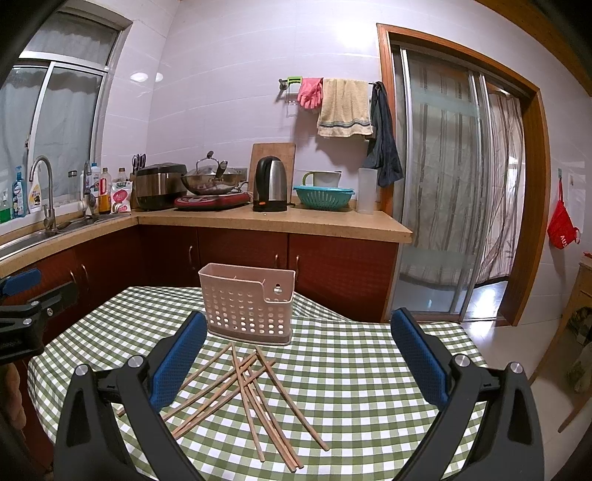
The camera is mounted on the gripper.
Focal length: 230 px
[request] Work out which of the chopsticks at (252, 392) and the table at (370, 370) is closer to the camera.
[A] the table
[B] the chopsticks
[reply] [B] the chopsticks
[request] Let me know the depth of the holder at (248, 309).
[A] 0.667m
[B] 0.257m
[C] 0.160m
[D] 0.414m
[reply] [D] 0.414m
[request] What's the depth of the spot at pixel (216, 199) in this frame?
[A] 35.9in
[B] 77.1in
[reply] [A] 35.9in
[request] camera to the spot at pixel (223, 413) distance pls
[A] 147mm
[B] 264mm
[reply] [B] 264mm
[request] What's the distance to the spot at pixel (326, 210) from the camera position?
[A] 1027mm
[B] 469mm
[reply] [A] 1027mm
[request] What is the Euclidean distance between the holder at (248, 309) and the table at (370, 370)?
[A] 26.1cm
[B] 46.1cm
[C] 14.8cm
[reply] [A] 26.1cm
